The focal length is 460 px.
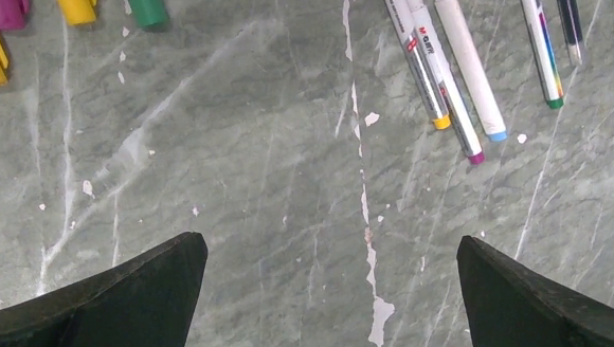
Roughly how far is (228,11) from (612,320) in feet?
0.645

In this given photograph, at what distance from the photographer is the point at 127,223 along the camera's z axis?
22.6 cm

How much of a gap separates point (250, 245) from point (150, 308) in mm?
137

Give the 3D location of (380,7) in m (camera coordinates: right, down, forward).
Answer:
(0.039, -0.087, 0.240)

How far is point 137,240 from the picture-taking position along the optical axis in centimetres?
22.9

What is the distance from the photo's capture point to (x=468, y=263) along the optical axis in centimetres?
13.0

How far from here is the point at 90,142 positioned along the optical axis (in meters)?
0.213

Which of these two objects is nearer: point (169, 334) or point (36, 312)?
point (36, 312)

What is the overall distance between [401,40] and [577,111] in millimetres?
151

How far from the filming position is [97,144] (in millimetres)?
214

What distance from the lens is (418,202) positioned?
0.277 meters

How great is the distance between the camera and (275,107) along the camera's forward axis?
9.25 inches

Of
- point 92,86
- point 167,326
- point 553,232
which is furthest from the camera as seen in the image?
point 553,232

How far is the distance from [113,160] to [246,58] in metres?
0.077

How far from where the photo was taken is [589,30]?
0.287 metres

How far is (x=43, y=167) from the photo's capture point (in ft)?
0.688

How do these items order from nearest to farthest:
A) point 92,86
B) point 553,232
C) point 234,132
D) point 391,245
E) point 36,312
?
point 36,312
point 92,86
point 234,132
point 391,245
point 553,232

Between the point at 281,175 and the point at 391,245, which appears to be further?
the point at 391,245

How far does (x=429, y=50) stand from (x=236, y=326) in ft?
0.610

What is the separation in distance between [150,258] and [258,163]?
0.410ft

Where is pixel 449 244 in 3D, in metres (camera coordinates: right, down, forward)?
(0.094, 0.047, 0.292)

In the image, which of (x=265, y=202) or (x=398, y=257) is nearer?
(x=265, y=202)

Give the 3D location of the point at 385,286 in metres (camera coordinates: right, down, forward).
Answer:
(0.050, 0.071, 0.284)
